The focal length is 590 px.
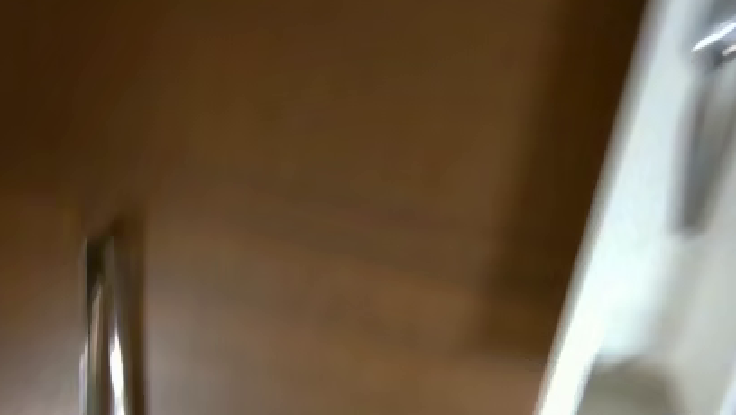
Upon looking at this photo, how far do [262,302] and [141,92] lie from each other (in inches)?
5.87

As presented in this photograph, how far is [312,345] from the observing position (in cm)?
37.3

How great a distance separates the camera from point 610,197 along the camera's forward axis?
28.7cm

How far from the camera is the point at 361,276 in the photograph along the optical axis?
1.187 ft

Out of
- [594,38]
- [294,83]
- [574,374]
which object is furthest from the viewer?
[294,83]

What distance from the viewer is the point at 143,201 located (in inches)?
14.79

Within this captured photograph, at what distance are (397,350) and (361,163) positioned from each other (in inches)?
4.70

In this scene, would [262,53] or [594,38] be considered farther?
[262,53]

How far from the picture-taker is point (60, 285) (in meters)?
0.394

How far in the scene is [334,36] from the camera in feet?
1.127

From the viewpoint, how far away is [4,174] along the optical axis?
0.388 m

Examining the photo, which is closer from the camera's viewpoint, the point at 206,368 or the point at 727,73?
the point at 727,73

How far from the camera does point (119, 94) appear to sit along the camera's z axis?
36.8cm

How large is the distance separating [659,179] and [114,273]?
341 millimetres

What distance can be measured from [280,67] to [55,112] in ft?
0.494

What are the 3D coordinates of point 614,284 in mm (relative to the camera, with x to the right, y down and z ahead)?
(144, 45, 337)

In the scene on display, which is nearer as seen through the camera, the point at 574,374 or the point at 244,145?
the point at 574,374

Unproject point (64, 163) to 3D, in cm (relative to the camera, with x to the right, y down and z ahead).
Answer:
(-19.5, -2.8, 38.0)

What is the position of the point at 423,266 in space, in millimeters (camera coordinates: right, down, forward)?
(33, 36, 355)

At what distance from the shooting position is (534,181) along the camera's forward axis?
1.110 ft

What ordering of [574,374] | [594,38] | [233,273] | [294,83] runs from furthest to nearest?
[233,273], [294,83], [594,38], [574,374]

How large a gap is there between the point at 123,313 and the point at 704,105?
37.5cm

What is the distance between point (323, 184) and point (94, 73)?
158 millimetres
